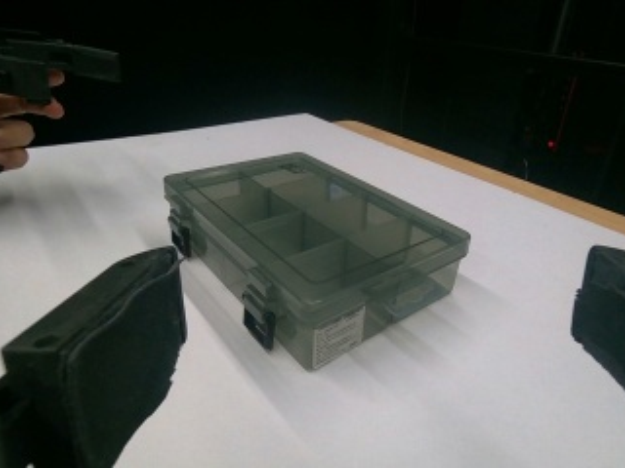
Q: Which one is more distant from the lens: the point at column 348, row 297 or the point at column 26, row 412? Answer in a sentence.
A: The point at column 348, row 297 is farther.
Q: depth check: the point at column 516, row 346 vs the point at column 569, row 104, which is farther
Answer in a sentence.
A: The point at column 569, row 104 is further away.
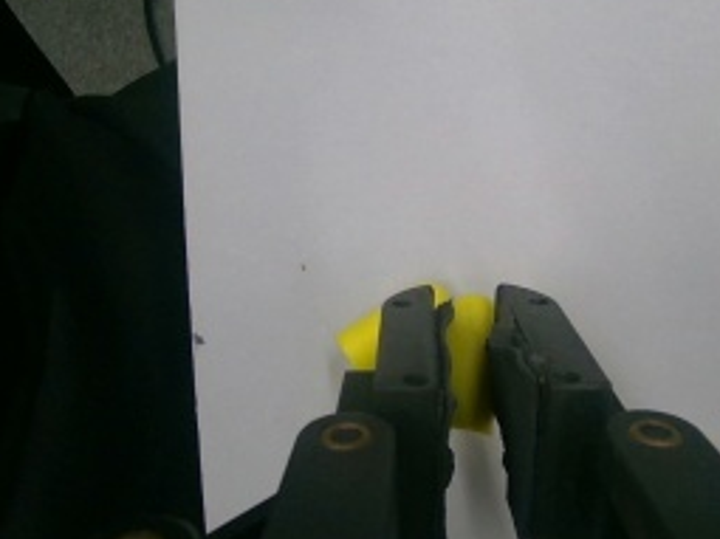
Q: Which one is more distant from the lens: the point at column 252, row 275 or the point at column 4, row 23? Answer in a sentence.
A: The point at column 4, row 23 is farther.
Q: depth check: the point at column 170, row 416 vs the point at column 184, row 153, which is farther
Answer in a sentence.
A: The point at column 170, row 416 is further away.
